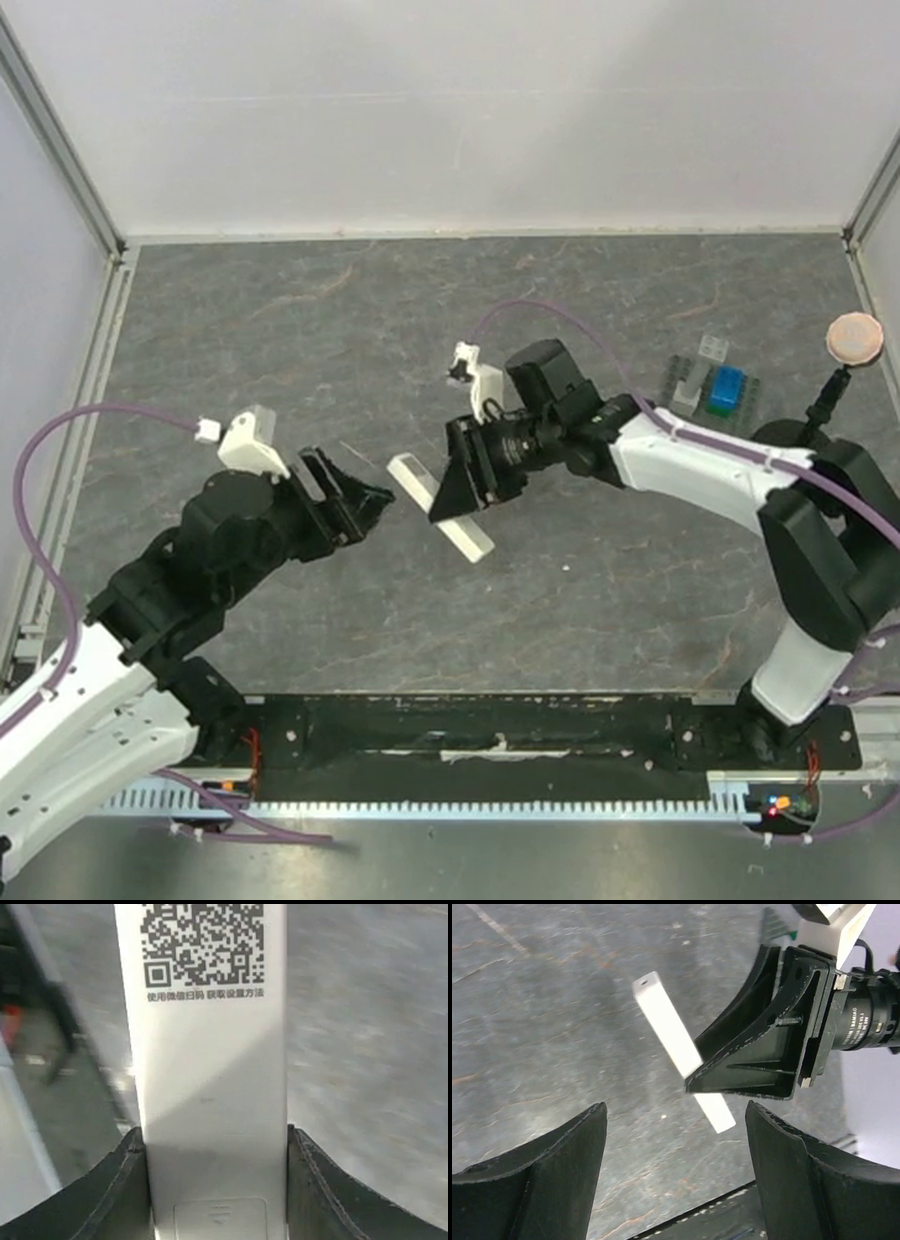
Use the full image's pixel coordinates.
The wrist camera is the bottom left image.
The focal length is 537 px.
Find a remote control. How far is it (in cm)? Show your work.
Location: (211, 1063)
Edges: (138, 1094), (285, 1088)
Size in the image = √((285 − 138)² + (1094 − 1088)²) = 147 px
True size ≈ 3.5 cm
Distance = focal length × true size / size in the image = 537 × 3.5 / 147 = 12.8 cm
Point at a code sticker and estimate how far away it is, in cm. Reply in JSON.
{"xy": [198, 921], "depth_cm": 11.1}
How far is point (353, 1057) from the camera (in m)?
0.23
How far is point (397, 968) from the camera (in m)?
0.21
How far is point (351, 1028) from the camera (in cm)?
23.3
